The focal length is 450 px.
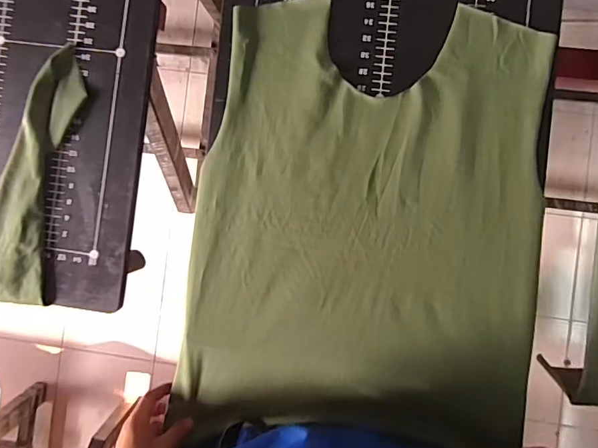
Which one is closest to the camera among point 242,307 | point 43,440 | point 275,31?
point 275,31

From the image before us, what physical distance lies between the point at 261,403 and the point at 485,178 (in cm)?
38.5

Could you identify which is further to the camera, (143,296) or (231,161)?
(143,296)

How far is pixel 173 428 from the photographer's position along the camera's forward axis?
22.92 inches

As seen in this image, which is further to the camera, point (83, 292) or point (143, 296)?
point (143, 296)

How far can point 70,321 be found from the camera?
156.2 centimetres

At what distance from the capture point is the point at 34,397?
1.543 metres

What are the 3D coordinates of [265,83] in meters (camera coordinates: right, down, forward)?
(-0.040, -0.171, 0.519)

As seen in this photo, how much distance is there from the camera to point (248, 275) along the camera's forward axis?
555mm

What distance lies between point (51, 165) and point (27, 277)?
141mm

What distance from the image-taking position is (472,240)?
1.785 feet

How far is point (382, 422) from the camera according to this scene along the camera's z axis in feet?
1.919

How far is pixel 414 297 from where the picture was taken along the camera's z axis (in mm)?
552

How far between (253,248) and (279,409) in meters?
0.200

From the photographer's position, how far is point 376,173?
53.1cm

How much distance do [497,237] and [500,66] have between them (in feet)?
0.661

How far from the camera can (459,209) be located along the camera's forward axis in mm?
541

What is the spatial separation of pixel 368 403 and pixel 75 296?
376mm

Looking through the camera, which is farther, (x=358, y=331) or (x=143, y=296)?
(x=143, y=296)

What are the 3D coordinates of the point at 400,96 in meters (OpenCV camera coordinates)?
(0.120, -0.153, 0.519)

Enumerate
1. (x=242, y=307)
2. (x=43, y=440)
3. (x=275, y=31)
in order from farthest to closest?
(x=43, y=440), (x=242, y=307), (x=275, y=31)

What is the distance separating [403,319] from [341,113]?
10.00 inches

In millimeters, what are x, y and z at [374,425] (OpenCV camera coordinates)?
(89, 235, 585)
